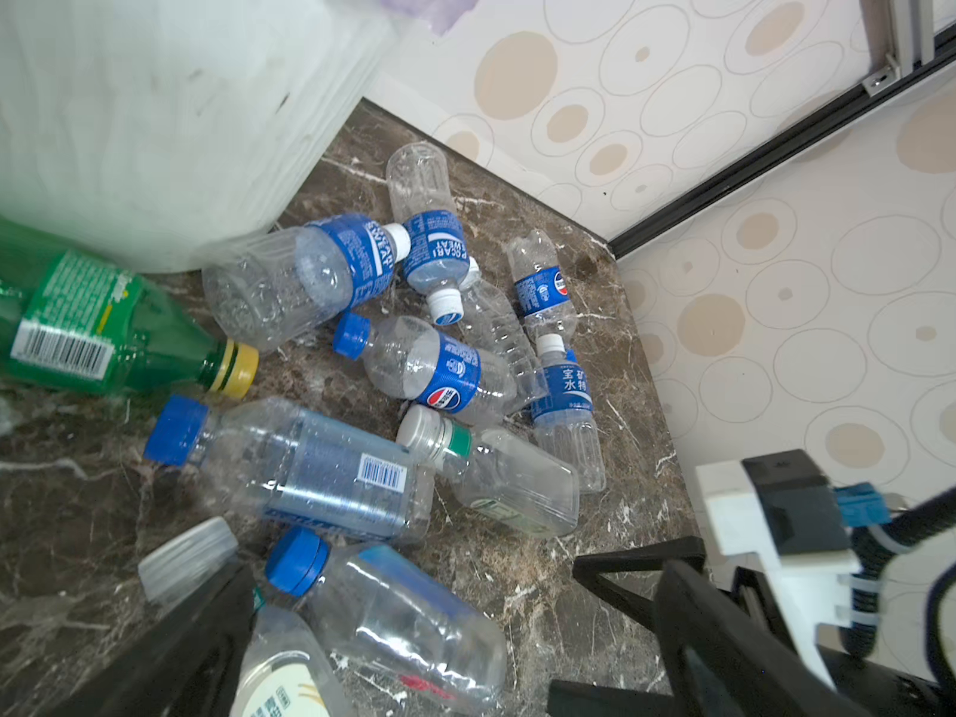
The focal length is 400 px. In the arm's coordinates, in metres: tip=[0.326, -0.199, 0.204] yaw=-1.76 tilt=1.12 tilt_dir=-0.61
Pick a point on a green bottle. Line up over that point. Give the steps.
Green bottle: at (39, 310)
Spot straight below the gripper: (227, 594)
Error right in the image ≈ -0.110 m
Error up in the image ≈ 0.098 m
Image right, in the arm's axes = (cos(yaw), sin(yaw)) = (cos(-1.76), sin(-1.76)) = (-0.188, -0.982)
Image up, in the arm's axes = (-sin(yaw), cos(yaw)) = (0.982, -0.188)
Move = error right × image right + error up × image up = -0.110 × (-0.188, -0.982) + 0.098 × (0.982, -0.188) = (0.117, 0.090) m
Target = tip + move = (0.326, -0.199) + (0.117, 0.090) = (0.443, -0.109) m
Length of the move = √(0.117² + 0.090²) = 0.148 m
Already lined up (within 0.02 m)? 0.148 ≥ 0.02, so no
